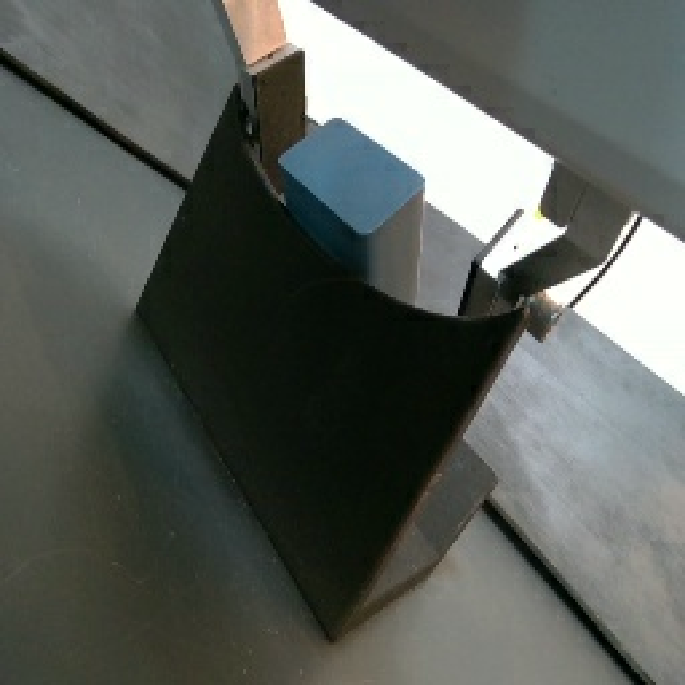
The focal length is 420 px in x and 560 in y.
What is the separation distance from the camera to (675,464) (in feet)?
1.043

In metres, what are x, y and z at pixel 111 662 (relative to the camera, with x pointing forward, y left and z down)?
(0.067, 0.036, 0.038)

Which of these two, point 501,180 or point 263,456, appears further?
point 501,180

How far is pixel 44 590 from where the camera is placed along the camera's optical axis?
68 millimetres

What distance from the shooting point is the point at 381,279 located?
4.84 inches

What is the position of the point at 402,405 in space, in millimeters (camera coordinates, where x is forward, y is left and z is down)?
(102, -17, 11)

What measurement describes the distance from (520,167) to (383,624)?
1.815 feet

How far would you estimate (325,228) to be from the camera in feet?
0.397

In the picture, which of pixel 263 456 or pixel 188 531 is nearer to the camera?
pixel 188 531

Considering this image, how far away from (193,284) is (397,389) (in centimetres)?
8.2

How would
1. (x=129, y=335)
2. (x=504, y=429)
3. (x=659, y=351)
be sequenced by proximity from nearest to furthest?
(x=129, y=335), (x=504, y=429), (x=659, y=351)

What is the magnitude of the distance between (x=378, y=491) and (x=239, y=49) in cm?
11.0

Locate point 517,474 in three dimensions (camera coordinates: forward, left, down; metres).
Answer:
(0.308, -0.135, 0.072)

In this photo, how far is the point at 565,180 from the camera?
0.085 metres

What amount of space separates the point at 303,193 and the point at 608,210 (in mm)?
77

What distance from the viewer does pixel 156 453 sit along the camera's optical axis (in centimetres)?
11.1

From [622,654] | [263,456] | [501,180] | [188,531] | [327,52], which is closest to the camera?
[188,531]

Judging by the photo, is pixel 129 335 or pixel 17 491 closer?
pixel 17 491

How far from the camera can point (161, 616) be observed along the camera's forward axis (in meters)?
0.078

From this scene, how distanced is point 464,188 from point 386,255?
519 millimetres

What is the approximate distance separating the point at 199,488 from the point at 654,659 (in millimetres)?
284

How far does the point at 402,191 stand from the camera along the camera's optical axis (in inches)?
4.56

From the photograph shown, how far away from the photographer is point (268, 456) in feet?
0.397
